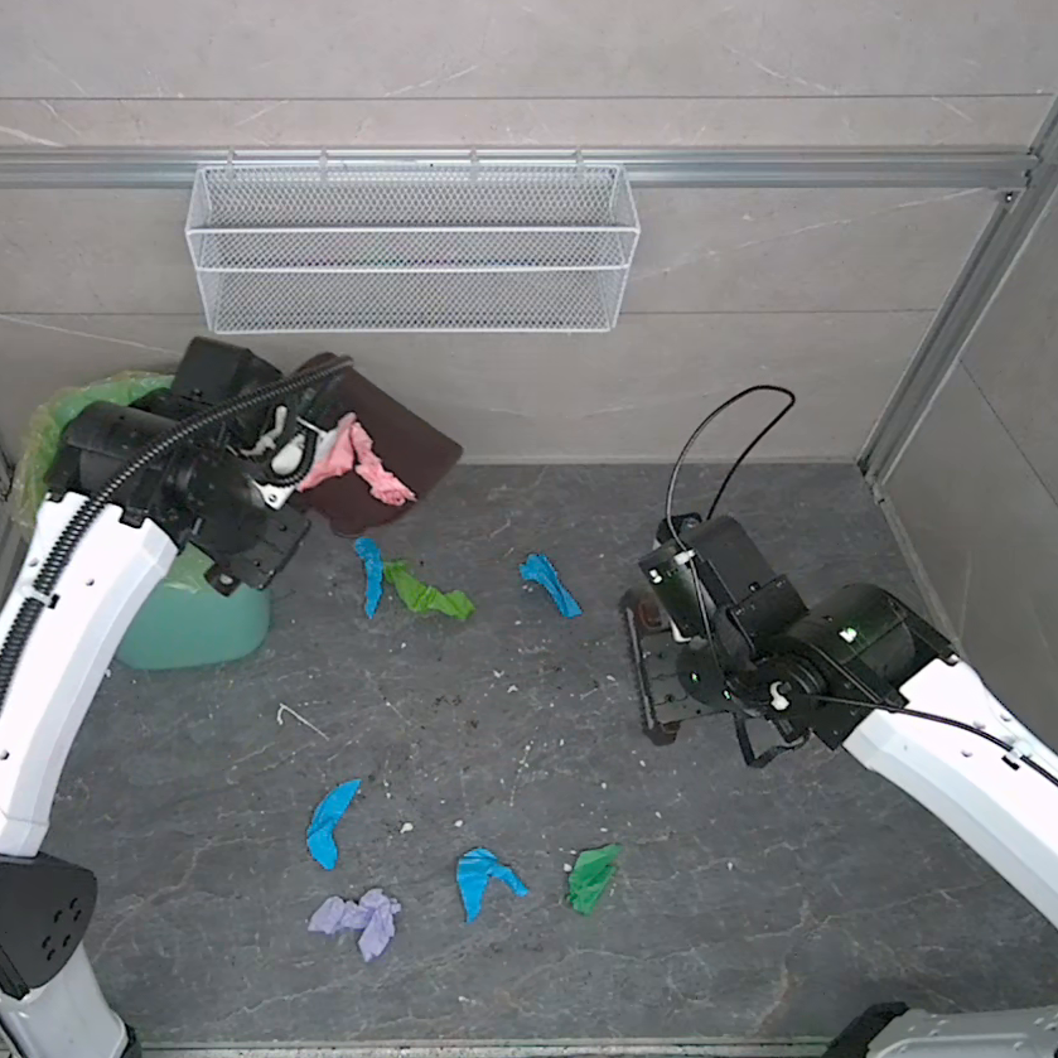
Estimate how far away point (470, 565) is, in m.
1.132
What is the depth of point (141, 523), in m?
0.483
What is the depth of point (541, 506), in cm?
119.7
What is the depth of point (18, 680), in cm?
45.6
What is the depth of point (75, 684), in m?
0.469
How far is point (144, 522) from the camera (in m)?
0.483
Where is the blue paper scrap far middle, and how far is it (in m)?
(539, 568), 1.107 m
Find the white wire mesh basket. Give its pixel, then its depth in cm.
(271, 250), 91.3 cm
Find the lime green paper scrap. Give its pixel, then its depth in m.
(449, 602), 1.069 m
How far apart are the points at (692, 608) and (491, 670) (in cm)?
47.6
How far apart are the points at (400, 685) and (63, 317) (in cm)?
58.9
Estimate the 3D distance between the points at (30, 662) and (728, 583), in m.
0.395
